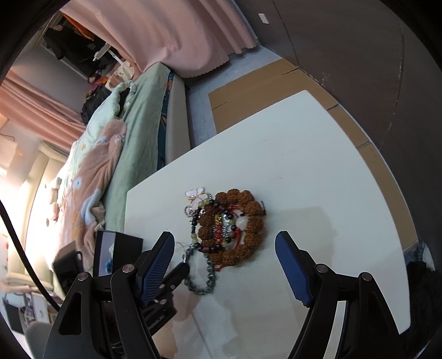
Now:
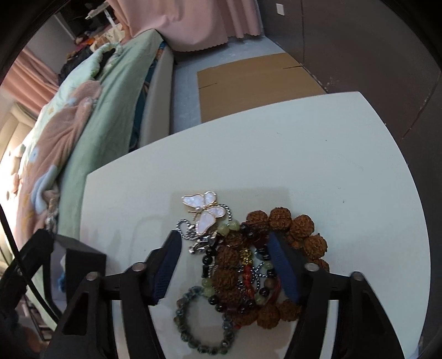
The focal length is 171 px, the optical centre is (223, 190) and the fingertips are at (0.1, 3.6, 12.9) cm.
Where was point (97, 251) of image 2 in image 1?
[137, 237]
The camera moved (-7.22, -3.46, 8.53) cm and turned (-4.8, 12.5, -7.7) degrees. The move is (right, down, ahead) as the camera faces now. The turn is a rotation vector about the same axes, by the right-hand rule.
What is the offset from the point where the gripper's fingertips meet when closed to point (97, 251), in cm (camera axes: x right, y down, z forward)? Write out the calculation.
Same point in image 1: (137, 237)
Lens distortion: too large to triangulate
Depth by eye ≈ 15.4 cm
Right of the camera ≈ -15.2 cm
Down from the camera ≈ 7.5 cm
From the fingertips = (right, down, depth) - fingertips = (-15.2, 7.5, 15.4) - (0.1, 3.6, 12.9) = (-15.3, 3.9, 2.5) cm
Between the fingers? no
